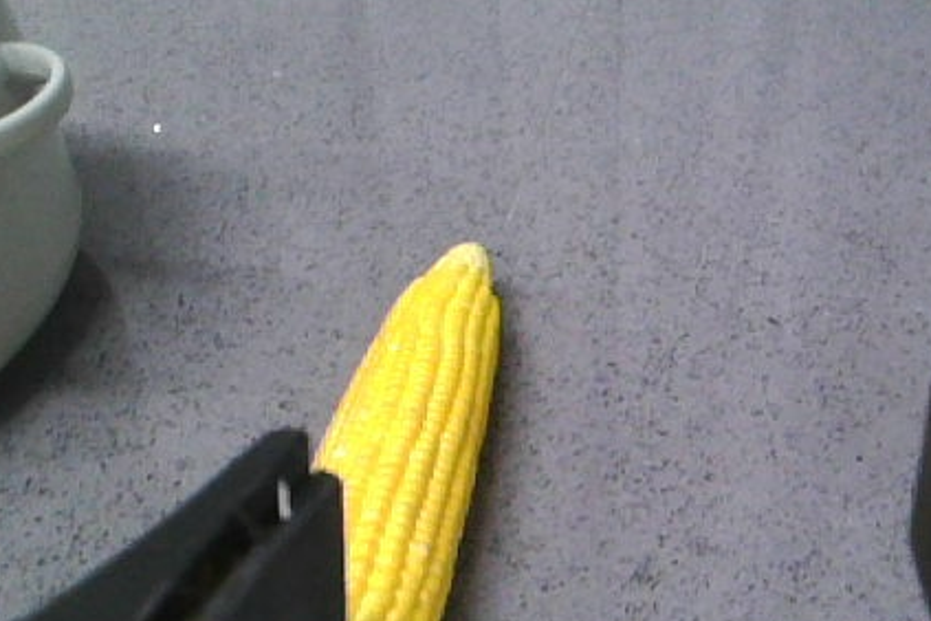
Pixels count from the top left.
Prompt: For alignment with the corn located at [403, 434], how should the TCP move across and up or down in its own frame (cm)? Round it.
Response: 6 centimetres left / 11 centimetres down

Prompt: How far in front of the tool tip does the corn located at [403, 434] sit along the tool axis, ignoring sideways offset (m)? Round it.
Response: 0.19 metres

